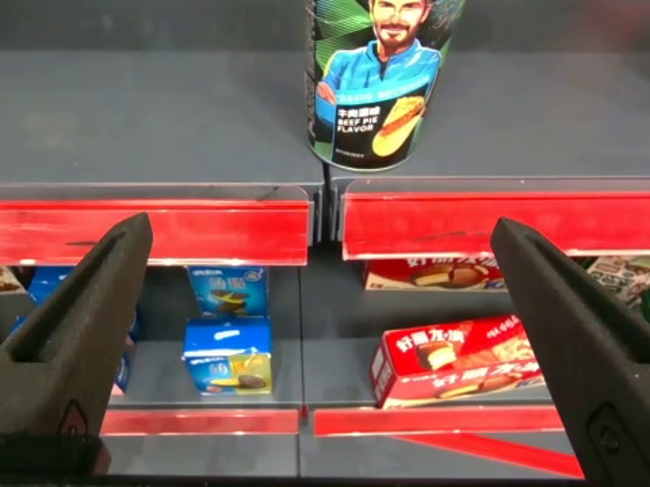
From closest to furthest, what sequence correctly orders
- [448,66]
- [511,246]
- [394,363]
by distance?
[511,246] → [448,66] → [394,363]

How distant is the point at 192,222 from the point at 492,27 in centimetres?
29.4

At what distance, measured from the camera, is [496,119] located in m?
0.30

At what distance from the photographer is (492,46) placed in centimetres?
35.2

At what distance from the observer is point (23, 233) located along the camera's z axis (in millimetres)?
237

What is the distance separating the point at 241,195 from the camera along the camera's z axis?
25.3cm

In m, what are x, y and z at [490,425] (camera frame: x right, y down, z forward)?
(0.220, 0.243, 0.606)

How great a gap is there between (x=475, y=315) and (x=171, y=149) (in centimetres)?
53.0

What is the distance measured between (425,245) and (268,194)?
10.4 centimetres

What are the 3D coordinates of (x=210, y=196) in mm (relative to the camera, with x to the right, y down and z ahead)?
(-66, -27, 250)

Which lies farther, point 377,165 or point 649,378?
point 377,165

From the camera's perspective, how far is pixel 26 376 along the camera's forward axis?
0.07 meters

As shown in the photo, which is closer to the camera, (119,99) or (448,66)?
(119,99)

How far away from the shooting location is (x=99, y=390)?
0.291 ft

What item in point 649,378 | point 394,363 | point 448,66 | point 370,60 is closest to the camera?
point 649,378

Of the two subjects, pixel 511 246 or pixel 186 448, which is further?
pixel 186 448

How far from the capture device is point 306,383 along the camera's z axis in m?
0.58

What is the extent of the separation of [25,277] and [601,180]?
2.180 feet

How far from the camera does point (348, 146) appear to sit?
25.5cm

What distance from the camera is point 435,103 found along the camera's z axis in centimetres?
30.7

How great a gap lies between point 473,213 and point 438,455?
68.9cm

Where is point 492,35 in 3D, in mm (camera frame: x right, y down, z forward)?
(133, -166, 362)

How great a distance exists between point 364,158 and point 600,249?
162 mm
